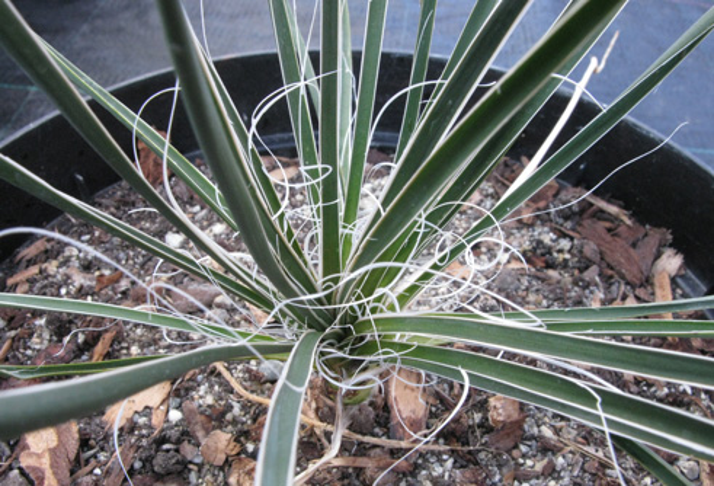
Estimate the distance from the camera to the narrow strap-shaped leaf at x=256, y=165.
25.9cm.

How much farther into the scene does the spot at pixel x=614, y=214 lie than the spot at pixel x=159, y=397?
7.0cm.

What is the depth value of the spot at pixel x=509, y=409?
28.7cm.

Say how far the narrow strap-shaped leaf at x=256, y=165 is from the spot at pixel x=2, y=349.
14.3cm.

